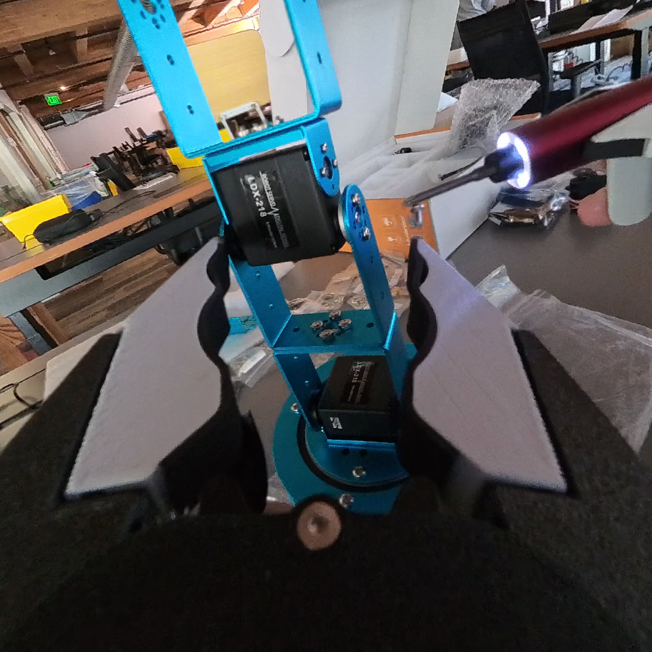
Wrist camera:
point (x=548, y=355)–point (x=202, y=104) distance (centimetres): 14.4
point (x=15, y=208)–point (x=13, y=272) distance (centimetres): 385.8
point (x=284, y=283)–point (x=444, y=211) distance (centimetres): 24.5
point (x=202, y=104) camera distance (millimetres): 139
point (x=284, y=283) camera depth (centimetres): 56.3
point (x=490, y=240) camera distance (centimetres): 48.0
